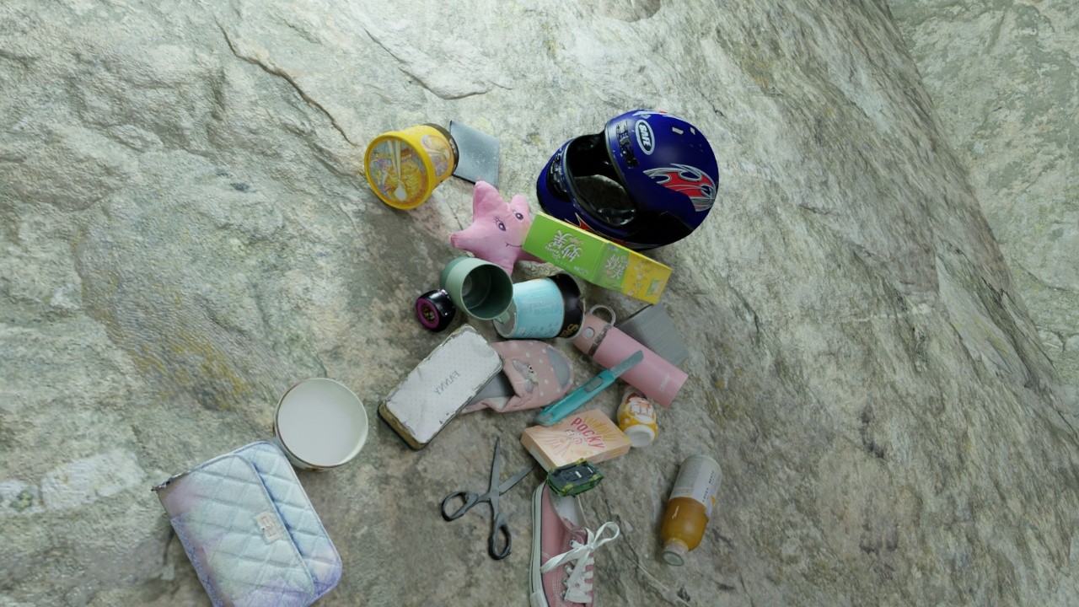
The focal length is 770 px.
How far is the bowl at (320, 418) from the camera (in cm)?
94.1
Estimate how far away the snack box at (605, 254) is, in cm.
126.4
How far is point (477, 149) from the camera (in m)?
1.34
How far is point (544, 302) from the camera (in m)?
1.16
